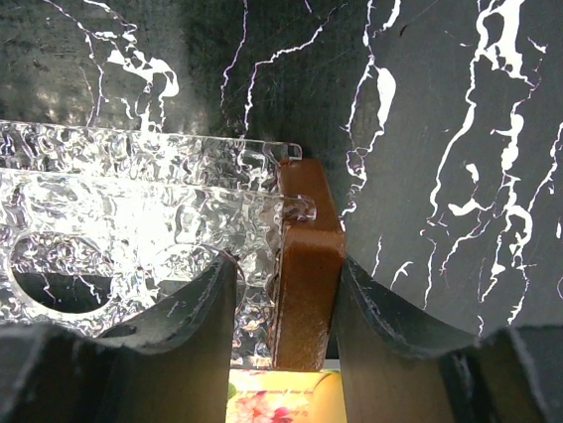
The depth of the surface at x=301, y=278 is 12.5 cm.
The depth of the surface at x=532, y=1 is 16.5 cm.
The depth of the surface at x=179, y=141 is 18.2 cm.
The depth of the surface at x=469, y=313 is 24.0 cm.
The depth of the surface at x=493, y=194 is 20.5 cm.
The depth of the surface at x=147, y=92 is 17.5 cm.
